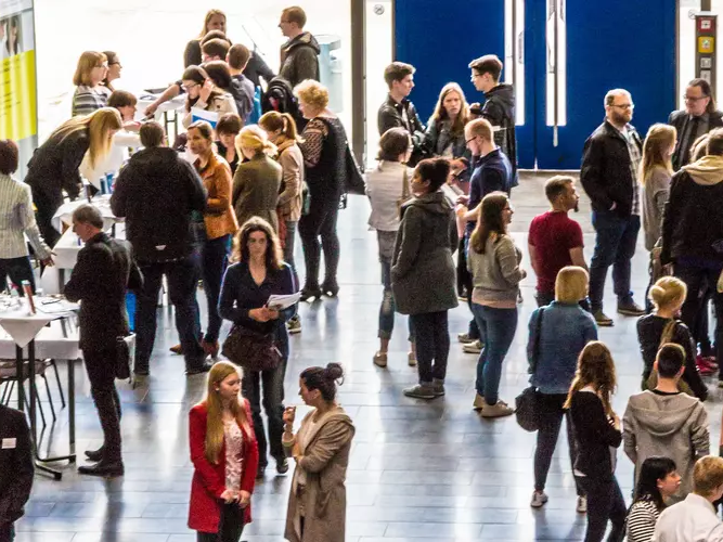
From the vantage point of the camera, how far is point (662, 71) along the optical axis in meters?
33.0

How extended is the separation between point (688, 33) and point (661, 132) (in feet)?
73.0

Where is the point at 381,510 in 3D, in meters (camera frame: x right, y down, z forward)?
(0.10, 1.24, 17.50)

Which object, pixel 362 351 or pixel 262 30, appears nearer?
pixel 362 351

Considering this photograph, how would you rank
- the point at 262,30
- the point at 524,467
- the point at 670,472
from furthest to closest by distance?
1. the point at 262,30
2. the point at 524,467
3. the point at 670,472

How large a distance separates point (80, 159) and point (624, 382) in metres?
4.56

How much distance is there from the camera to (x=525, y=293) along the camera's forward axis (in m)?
25.8

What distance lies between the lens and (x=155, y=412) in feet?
68.2

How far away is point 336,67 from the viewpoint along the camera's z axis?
113 ft

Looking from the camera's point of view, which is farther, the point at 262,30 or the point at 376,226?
the point at 262,30

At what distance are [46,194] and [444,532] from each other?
7638 millimetres

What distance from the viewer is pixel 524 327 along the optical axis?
24257 mm

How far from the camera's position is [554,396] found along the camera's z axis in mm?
17055

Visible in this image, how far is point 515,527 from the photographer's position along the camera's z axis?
1698 centimetres

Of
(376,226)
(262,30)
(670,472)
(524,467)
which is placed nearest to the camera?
(670,472)

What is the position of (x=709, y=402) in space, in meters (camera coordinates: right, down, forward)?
(2.12, 0.80, 20.62)

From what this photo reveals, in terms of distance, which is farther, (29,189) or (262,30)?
(262,30)

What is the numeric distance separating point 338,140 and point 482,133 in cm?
181

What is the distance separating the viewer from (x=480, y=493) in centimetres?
1793

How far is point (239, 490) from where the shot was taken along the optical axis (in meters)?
15.2

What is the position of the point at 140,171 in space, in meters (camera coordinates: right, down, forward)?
(-1.38, -0.62, 21.14)

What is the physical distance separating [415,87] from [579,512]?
16.3m

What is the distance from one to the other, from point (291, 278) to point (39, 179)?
19.5 ft
